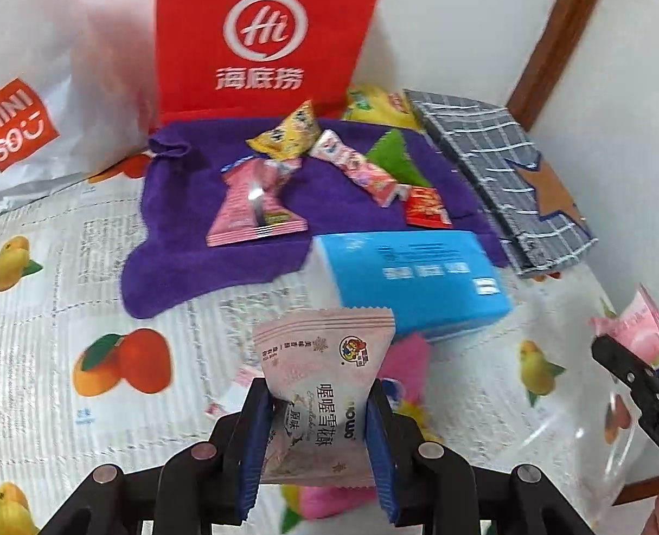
Hey, which is nearer the camera, pixel (x=106, y=300) or pixel (x=264, y=388)?
pixel (x=264, y=388)
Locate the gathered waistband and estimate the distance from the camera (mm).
not in view
Can you tell me which is farther away, pixel (x=332, y=451) or the purple towel located at (x=180, y=251)?
the purple towel located at (x=180, y=251)
Find a pale pink snack packet. Give the pixel, then the depth in mm.
(x=321, y=360), 109 mm
